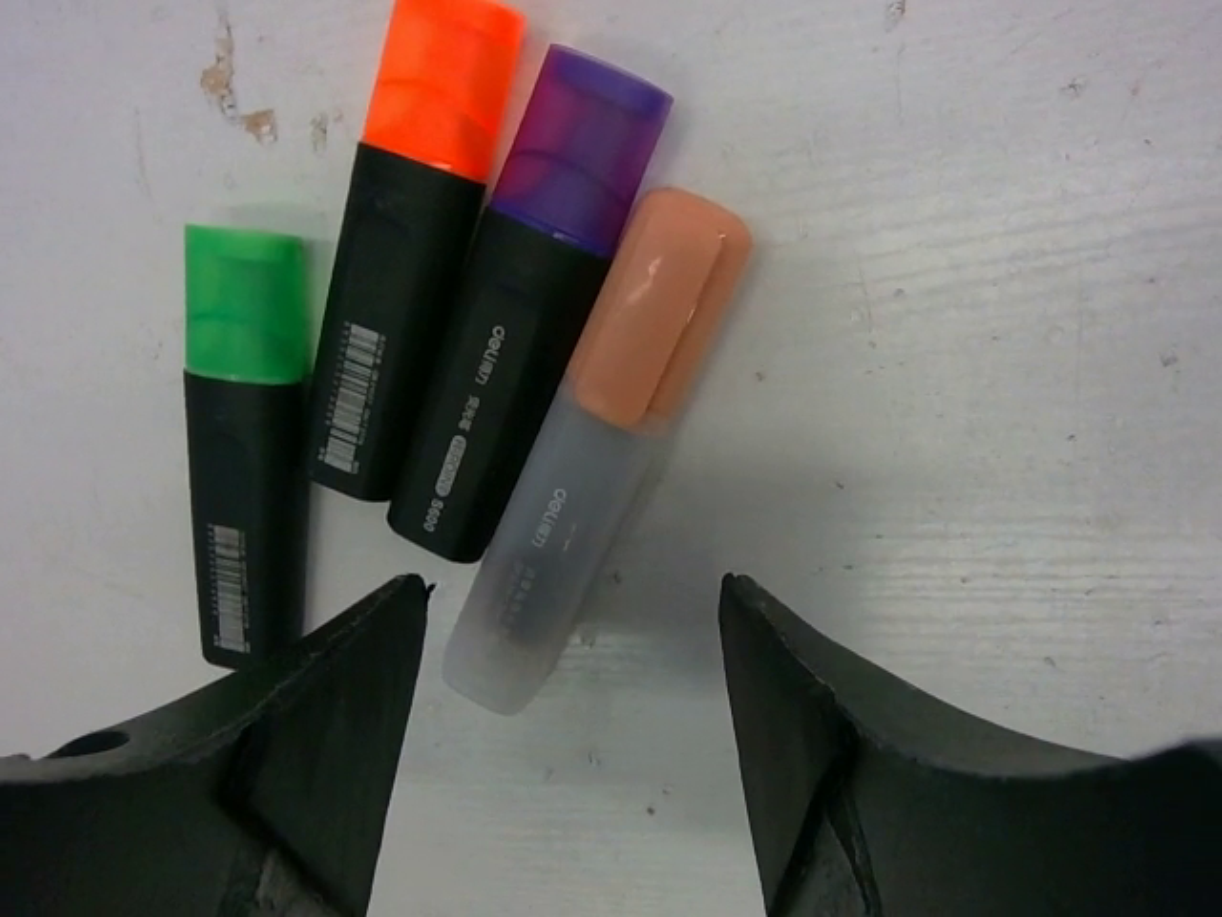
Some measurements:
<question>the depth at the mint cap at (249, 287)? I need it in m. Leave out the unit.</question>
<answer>0.159</answer>
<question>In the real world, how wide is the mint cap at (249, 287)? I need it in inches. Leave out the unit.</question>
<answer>1.0</answer>
